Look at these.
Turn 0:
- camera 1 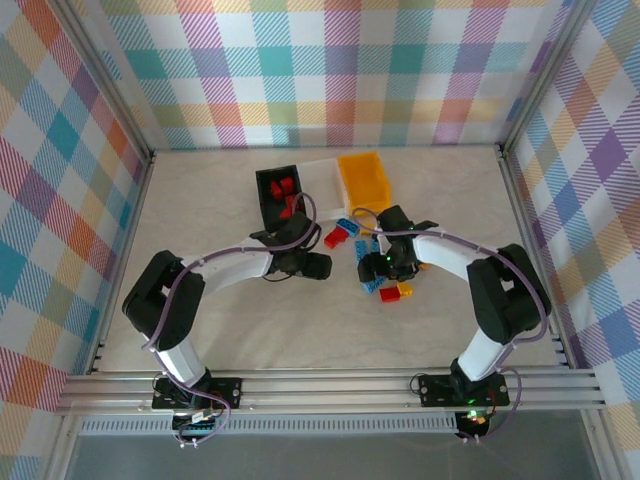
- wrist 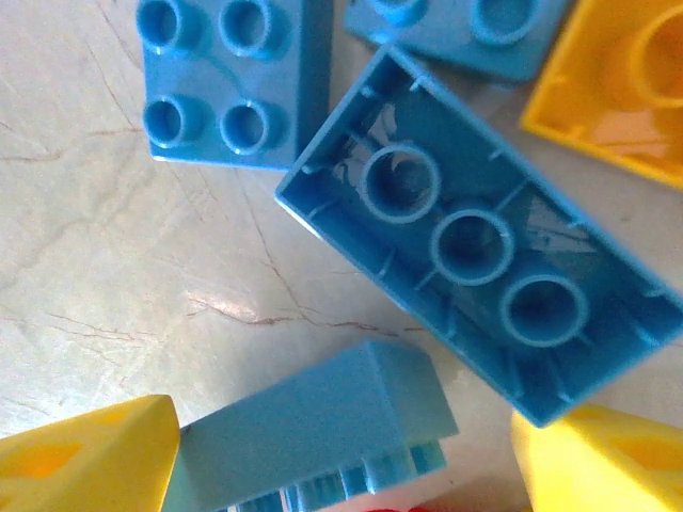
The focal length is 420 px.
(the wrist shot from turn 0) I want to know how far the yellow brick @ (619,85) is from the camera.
6.1 cm.
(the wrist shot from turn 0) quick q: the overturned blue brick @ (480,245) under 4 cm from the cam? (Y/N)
N.
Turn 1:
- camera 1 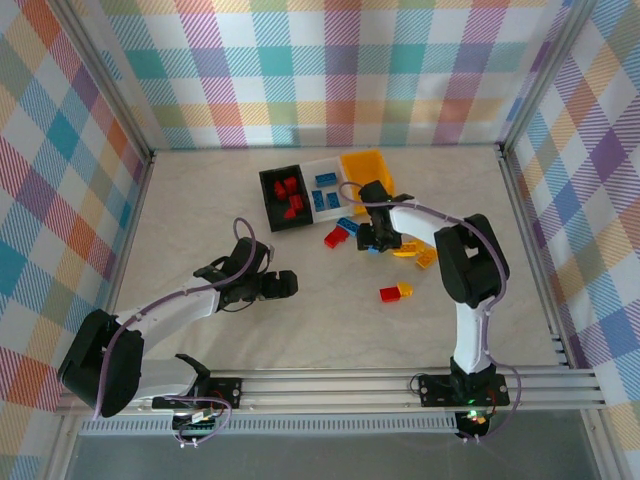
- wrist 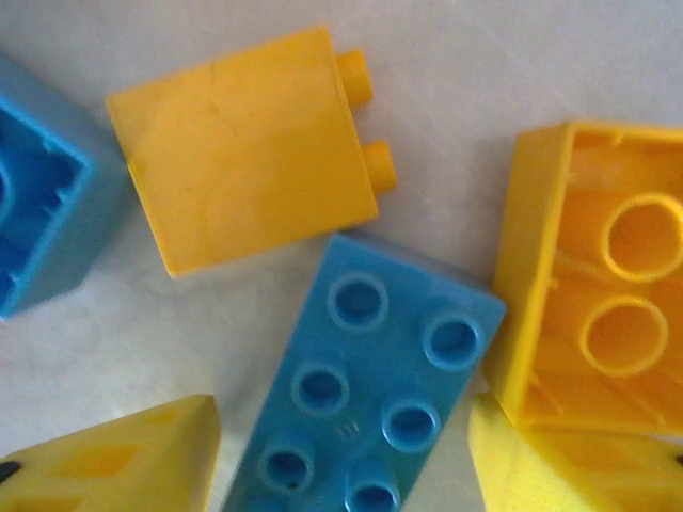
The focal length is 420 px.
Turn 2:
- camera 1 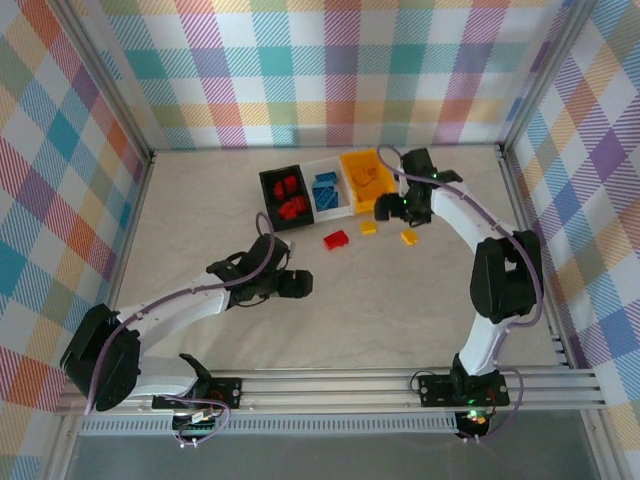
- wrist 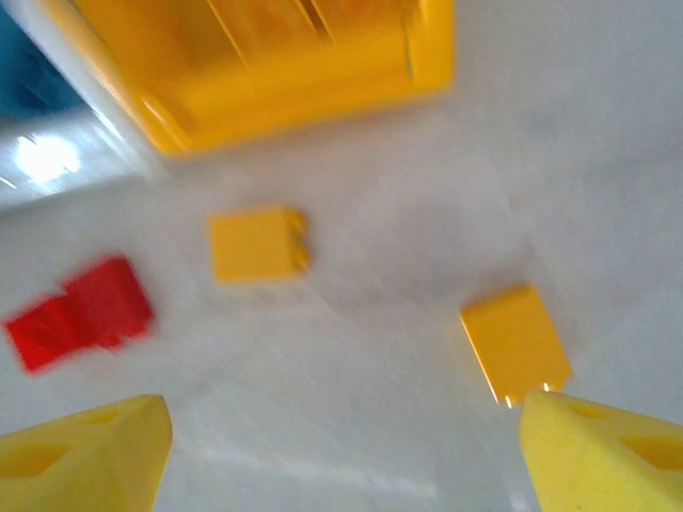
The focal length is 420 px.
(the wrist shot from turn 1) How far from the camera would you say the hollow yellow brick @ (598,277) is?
6.7 cm.
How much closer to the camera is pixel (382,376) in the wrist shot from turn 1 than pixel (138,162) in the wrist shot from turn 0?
3.5 cm.
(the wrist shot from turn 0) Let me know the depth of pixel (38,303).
13.1 cm.
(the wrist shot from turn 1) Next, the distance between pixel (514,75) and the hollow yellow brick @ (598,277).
4.0 cm.
